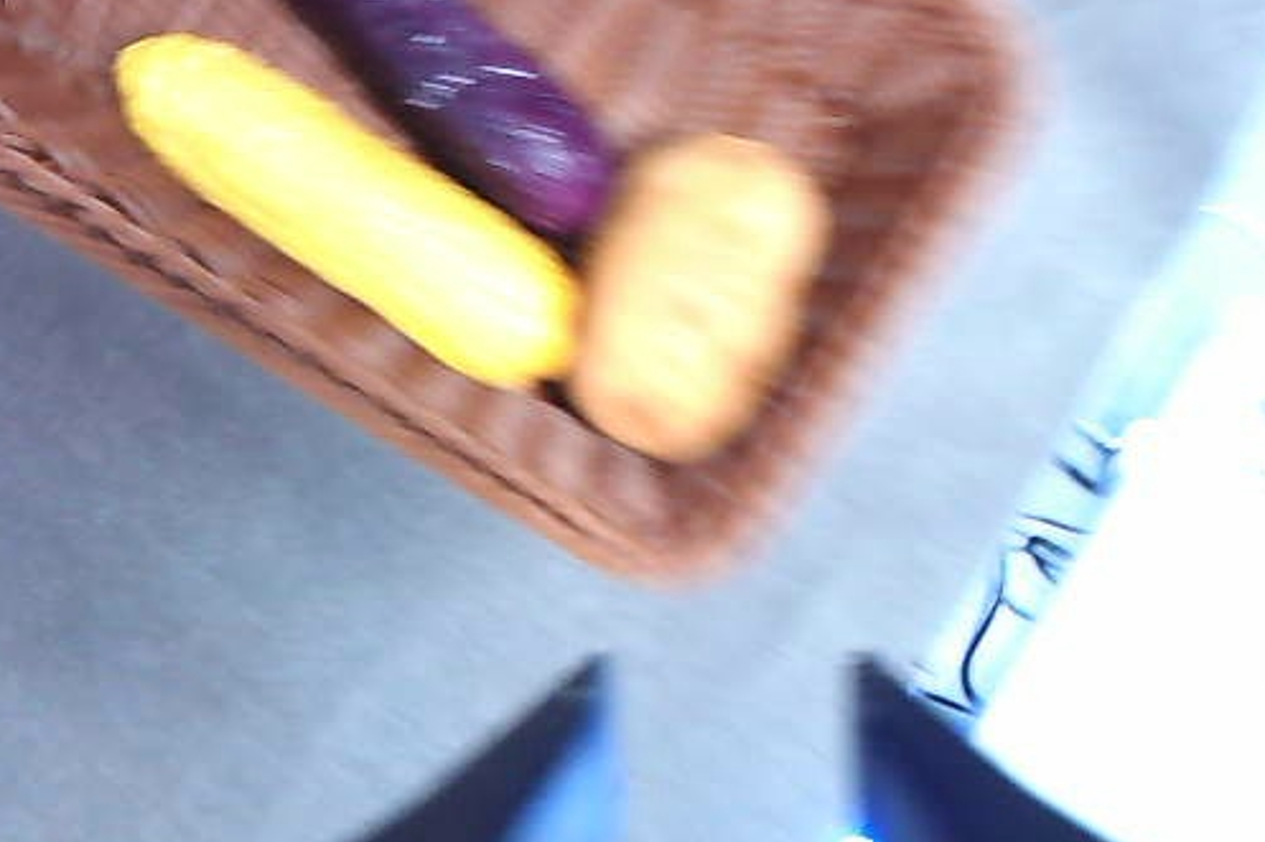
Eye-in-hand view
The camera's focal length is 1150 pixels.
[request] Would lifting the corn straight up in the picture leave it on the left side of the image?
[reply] yes
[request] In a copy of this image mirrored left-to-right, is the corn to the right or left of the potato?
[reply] right
